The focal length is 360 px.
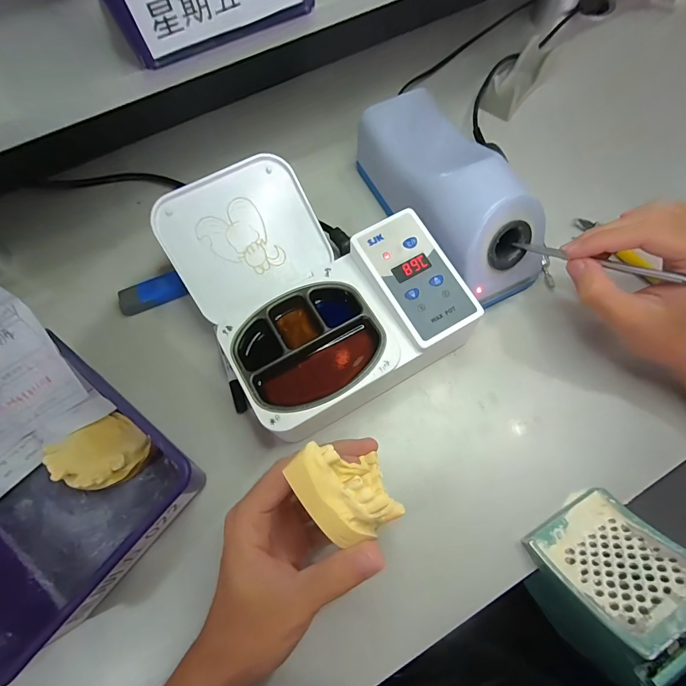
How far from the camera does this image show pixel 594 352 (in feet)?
1.053

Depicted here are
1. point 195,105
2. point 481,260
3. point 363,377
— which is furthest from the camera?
point 195,105

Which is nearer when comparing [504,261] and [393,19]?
[504,261]

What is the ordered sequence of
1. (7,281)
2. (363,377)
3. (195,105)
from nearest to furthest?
(363,377) → (7,281) → (195,105)

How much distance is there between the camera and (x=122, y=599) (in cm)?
25.1

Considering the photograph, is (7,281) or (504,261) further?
(7,281)

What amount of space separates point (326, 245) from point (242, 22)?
6.12 inches

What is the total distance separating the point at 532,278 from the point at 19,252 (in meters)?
0.514

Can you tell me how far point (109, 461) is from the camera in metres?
0.273

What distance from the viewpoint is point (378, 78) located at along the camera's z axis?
1.726ft

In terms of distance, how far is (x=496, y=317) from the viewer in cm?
33.4

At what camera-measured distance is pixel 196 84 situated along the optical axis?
20.51 inches

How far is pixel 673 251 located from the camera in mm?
219

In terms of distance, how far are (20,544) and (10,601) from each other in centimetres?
4.6

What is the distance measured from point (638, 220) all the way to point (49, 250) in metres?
0.545

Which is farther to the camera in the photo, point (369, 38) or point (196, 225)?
point (369, 38)

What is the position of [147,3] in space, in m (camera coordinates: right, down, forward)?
(-0.116, -0.202, 0.238)

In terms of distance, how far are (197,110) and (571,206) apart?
0.685 metres

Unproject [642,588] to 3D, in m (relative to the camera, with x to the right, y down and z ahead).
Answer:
(0.184, 0.151, 0.200)

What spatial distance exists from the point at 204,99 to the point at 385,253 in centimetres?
42.2

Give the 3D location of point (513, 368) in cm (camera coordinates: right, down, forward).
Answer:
(15.2, 2.4, 30.9)

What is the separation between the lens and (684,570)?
19.8 cm

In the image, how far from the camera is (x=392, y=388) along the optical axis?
306 mm
